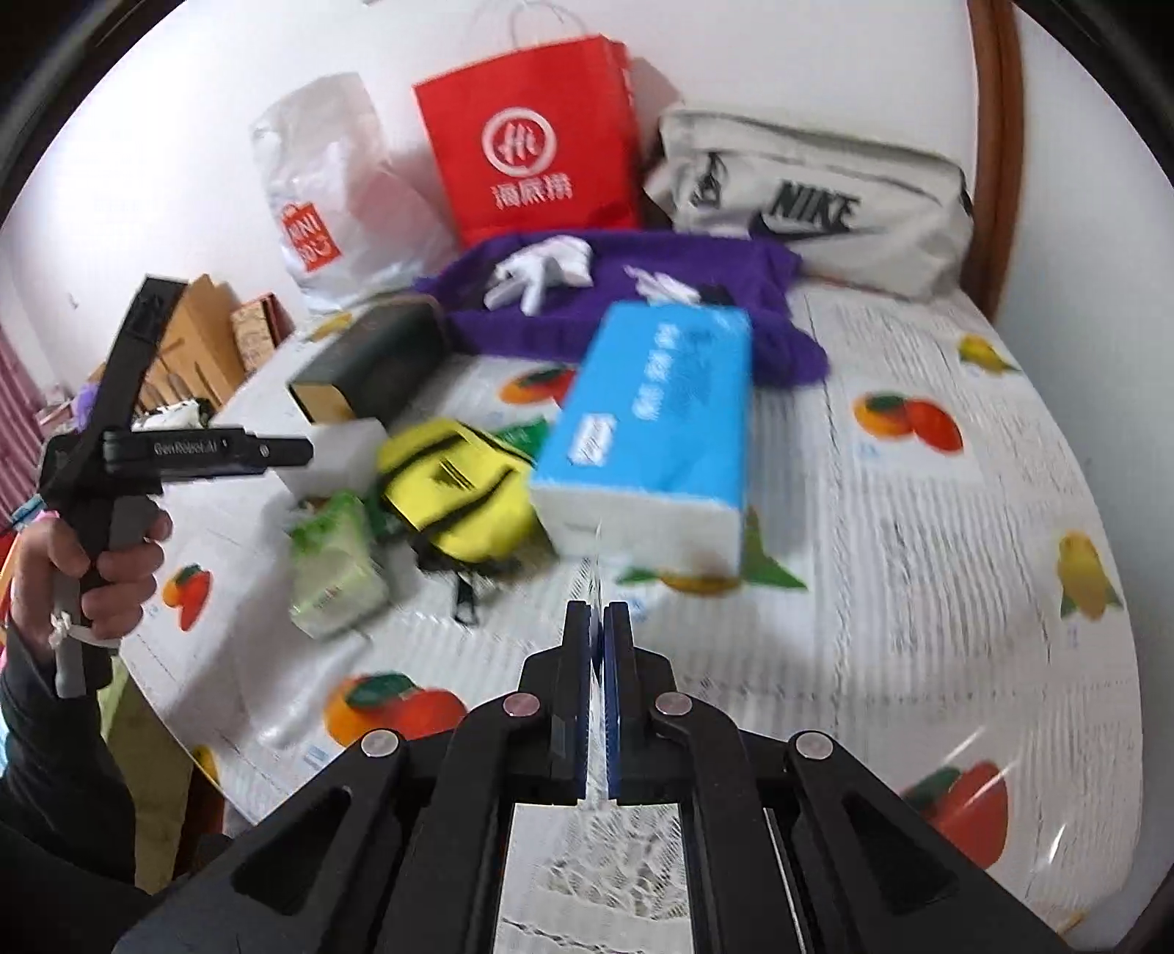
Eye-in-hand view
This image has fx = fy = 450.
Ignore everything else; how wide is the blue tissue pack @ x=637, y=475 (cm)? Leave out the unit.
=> 8.3
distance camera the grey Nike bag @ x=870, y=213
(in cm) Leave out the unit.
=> 31.4
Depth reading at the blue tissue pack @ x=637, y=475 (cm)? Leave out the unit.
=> 17.4
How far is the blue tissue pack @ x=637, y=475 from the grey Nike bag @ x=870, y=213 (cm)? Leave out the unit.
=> 39.4
